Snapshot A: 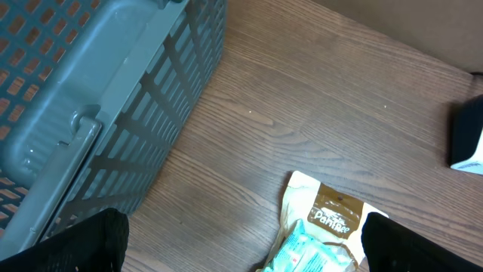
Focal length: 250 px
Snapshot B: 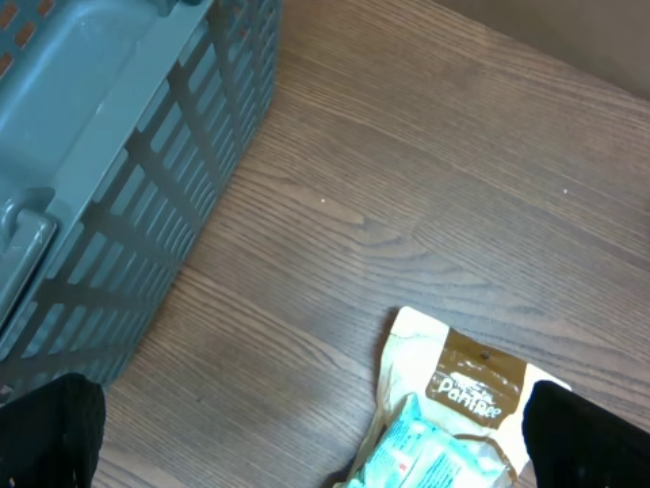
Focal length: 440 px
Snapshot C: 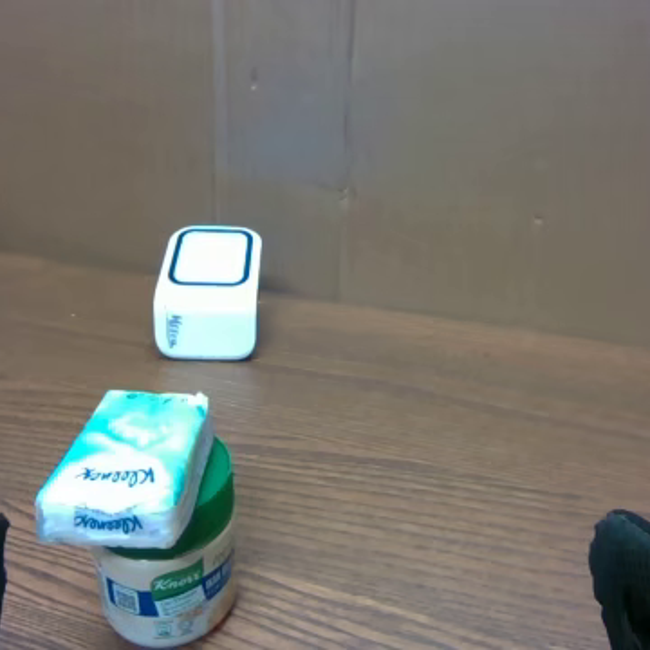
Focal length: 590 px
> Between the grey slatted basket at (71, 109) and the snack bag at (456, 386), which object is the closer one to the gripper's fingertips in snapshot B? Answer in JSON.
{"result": "snack bag"}
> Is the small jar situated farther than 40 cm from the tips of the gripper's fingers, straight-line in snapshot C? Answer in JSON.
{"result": false}
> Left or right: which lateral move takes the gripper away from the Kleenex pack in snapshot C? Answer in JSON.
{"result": "right"}
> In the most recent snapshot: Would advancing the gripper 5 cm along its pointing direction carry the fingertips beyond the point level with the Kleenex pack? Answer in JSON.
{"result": false}
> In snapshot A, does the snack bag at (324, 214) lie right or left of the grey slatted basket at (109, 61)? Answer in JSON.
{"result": "right"}
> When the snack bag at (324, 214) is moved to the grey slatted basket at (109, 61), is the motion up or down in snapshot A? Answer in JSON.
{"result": "up"}
